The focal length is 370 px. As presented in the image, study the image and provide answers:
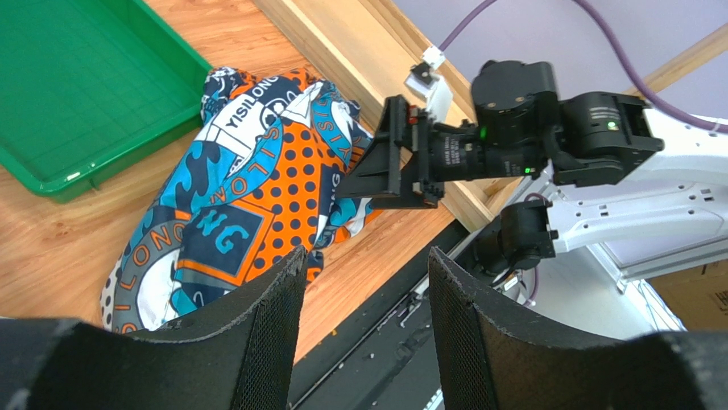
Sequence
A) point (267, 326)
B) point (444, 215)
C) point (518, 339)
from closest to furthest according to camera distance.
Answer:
point (518, 339) < point (267, 326) < point (444, 215)

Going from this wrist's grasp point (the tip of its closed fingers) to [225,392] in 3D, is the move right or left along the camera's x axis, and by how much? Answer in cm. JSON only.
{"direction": "left", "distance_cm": 2.5}

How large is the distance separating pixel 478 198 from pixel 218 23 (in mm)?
515

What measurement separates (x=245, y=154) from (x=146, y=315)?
185 millimetres

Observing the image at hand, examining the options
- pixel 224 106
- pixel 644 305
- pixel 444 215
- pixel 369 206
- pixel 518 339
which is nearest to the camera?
pixel 518 339

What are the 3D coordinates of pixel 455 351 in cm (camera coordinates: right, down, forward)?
(2.3, 3.9, 10.0)

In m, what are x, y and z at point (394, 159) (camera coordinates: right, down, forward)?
(0.026, -0.048, 0.365)

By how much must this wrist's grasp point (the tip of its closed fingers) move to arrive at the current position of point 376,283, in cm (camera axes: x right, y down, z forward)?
(1.1, 8.8, 38.0)

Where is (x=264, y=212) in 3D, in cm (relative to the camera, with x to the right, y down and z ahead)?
(-11.9, 0.5, 42.0)

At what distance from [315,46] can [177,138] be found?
290 mm

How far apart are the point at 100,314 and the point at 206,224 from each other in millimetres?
138

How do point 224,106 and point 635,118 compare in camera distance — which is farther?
point 224,106

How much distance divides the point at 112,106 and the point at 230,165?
212 mm

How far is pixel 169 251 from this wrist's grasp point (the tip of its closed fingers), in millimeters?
284

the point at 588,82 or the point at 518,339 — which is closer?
the point at 518,339

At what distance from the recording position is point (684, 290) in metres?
1.99

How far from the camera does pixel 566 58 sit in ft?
2.19

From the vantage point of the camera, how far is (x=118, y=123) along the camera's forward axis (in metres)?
0.46

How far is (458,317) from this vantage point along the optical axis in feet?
0.32

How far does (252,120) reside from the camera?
0.41 m

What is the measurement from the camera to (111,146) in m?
0.45

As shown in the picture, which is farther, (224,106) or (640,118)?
(224,106)

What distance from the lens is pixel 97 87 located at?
1.540 ft

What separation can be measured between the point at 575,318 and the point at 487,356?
0.71 metres

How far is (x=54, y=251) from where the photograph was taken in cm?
38.2

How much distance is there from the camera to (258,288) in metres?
0.10

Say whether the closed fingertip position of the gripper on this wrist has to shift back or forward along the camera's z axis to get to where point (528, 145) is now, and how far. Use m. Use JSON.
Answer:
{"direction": "forward", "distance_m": 0.196}
